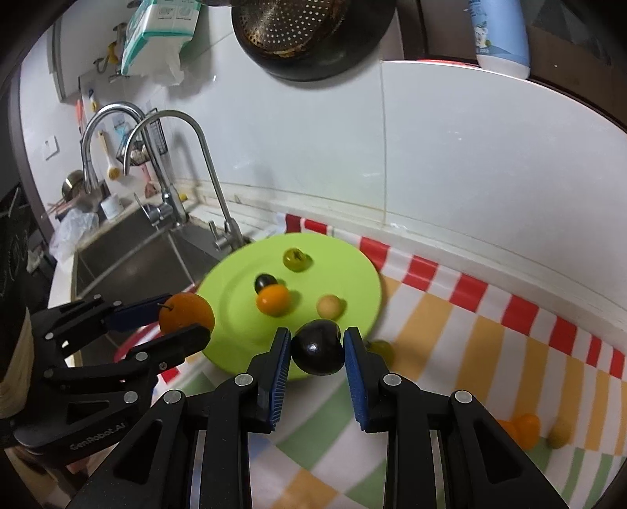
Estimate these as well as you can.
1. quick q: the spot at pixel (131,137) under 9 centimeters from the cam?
no
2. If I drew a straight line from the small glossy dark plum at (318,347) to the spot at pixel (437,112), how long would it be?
Around 23 centimeters.
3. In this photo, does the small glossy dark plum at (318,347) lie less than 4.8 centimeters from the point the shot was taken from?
no
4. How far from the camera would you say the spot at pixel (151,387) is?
Approximately 8 centimeters.
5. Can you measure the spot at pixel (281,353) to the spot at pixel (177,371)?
Roughly 20 centimeters.
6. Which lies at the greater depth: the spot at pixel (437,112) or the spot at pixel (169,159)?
The spot at pixel (169,159), it's more distant.
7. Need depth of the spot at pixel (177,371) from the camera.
The spot at pixel (177,371) sits about 22 centimeters away.
